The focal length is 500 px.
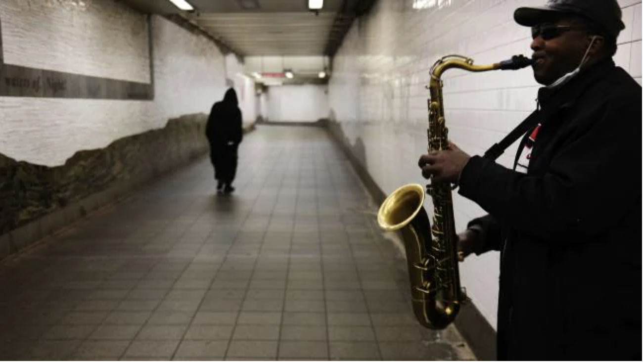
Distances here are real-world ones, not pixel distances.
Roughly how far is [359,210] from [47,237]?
156 inches

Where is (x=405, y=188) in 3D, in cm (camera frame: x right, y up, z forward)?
(34, -3, 205)

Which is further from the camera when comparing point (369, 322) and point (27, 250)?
point (27, 250)

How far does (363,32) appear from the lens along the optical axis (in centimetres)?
949

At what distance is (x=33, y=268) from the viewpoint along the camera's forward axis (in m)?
4.66

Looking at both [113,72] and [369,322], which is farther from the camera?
[113,72]

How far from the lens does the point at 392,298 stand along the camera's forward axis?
13.3 ft

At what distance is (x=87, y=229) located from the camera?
6.02m

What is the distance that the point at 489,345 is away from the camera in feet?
9.86

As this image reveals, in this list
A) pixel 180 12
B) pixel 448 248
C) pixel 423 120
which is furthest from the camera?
pixel 180 12

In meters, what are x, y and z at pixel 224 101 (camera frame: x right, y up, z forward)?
(-1.61, 1.32, 8.34)

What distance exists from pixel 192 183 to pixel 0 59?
16.0ft

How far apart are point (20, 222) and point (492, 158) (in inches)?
201

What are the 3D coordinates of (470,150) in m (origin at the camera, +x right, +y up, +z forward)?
(0.99, 0.21, 3.35)

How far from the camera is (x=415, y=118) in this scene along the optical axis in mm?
5035

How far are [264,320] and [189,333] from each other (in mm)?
534

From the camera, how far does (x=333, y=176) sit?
34.8ft

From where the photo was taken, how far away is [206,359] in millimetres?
3092

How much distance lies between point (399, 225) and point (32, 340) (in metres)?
2.77

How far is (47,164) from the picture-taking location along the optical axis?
5.64 metres

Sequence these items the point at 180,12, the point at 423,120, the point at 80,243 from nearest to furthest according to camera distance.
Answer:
the point at 423,120 < the point at 80,243 < the point at 180,12

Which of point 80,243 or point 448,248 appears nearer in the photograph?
point 448,248

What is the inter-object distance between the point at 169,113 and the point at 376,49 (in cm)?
482
